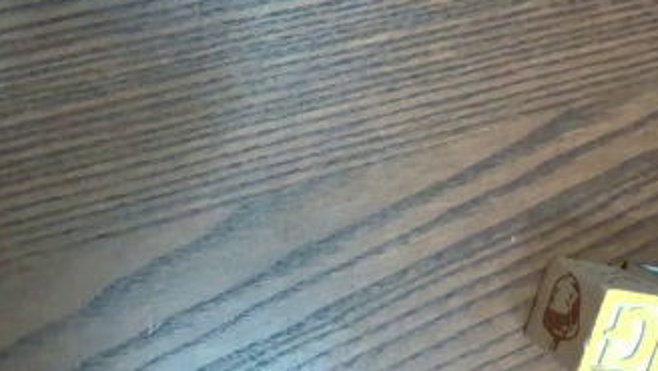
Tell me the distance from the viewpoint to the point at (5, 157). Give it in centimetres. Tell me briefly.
Approximately 16.7 centimetres.
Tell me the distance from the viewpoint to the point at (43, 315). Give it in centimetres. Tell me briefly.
Approximately 17.8 centimetres.
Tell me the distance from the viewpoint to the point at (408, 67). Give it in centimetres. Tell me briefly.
Approximately 19.0 centimetres.
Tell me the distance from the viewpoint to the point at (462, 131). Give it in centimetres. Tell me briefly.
Approximately 19.8 centimetres.
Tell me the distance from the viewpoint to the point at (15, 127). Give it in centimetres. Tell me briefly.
Approximately 16.6 centimetres.
